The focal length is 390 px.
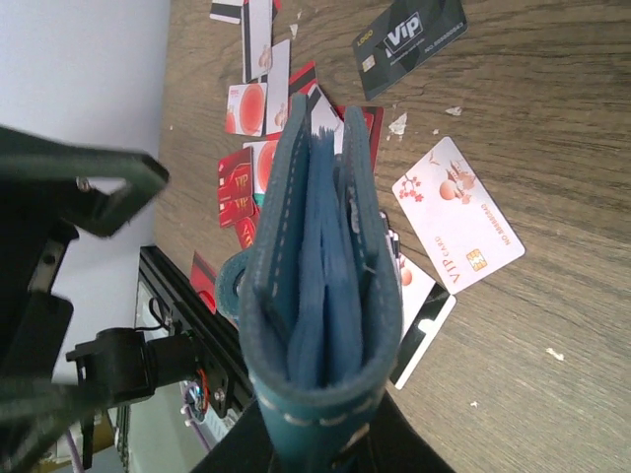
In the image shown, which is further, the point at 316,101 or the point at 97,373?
the point at 97,373

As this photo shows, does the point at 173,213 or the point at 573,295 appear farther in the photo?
the point at 173,213

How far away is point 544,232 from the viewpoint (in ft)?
0.652

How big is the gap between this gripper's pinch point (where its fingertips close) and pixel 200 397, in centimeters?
48.8

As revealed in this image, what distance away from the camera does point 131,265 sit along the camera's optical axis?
756mm

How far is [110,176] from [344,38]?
23.4 cm

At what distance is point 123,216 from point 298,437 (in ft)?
0.501

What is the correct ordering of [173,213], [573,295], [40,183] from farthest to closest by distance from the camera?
[173,213]
[573,295]
[40,183]

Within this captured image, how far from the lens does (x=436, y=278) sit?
0.816 ft

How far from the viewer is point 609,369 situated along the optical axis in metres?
0.179

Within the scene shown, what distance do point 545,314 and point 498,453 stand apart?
89 mm

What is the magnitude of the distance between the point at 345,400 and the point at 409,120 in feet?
0.812

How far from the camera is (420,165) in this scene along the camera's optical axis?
0.255m

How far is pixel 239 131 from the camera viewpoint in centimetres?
43.7

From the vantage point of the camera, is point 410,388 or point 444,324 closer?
point 444,324

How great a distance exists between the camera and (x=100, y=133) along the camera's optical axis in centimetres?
64.5

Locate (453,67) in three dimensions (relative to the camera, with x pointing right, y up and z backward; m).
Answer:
(0.086, 0.104, -0.235)

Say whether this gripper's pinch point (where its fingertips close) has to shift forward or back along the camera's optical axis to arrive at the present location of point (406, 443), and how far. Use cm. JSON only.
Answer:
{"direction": "back", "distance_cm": 4.0}

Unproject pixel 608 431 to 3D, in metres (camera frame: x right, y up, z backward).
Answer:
(0.140, -0.092, -0.180)

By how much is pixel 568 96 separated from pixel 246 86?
32.0cm

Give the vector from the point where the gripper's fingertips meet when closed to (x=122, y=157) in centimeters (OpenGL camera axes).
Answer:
(-7.0, 6.3, -4.2)

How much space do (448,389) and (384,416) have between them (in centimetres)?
20.9

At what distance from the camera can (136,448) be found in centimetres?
82.3

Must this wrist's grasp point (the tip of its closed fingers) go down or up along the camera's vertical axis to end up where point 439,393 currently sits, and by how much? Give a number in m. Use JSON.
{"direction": "down", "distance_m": 0.069}

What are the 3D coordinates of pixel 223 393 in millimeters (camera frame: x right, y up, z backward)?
(-111, -193, -469)

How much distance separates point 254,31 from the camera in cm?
40.3

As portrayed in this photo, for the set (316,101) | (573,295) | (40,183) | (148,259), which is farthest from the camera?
(148,259)
